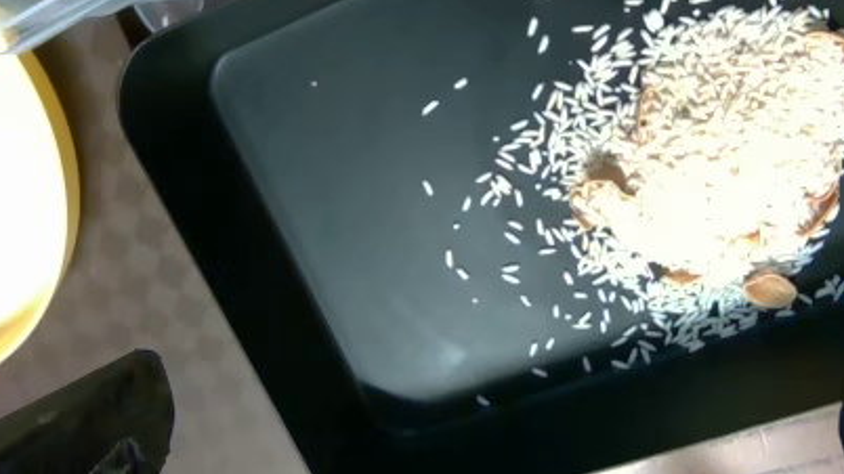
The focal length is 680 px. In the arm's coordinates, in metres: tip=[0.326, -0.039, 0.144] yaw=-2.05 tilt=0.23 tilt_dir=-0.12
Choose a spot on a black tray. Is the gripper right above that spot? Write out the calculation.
Black tray: at (286, 160)
Going straight down, the gripper lands at: (534, 171)
Offset right in the picture ≈ -0.092 m
Offset up in the picture ≈ 0.002 m
Picture right, in the arm's axes = (cos(yaw), sin(yaw)) = (cos(-2.05), sin(-2.05)) = (-0.461, -0.887)
Picture up, in the arm's axes = (-sin(yaw), cos(yaw)) = (0.887, -0.461)
Move = offset right × picture right + offset up × picture up = -0.092 × (-0.461, -0.887) + 0.002 × (0.887, -0.461) = (0.044, 0.081) m
Goal = tip + move = (0.326, -0.039) + (0.044, 0.081) = (0.370, 0.042) m
Length of the move = √(0.044² + 0.081²) = 0.092 m
Lined up (within 0.02 m)? 0.092 ≥ 0.02, so no
